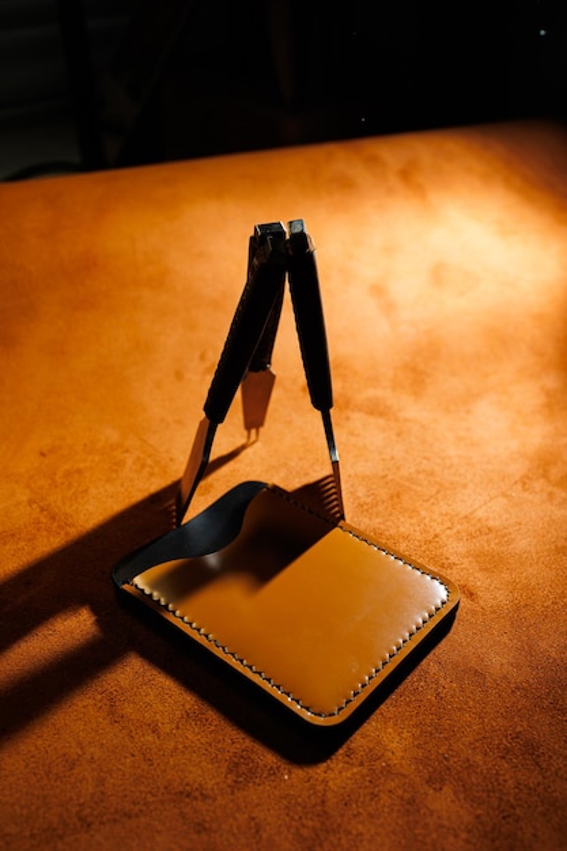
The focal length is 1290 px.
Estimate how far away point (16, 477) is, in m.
0.526
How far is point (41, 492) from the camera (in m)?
0.519
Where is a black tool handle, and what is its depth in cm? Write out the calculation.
Position in the image: (249, 317)
Endpoints: (214, 422), (280, 223)
Size in pixels = sqrt((280 - 214)**2 + (422 - 223)**2) = 210 px
Actual size ~ 7.3 cm
Depth = focal length * actual size / size in pixels = 1290 * 7.3 / 210 = 44.8 cm
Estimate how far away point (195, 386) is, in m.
0.586
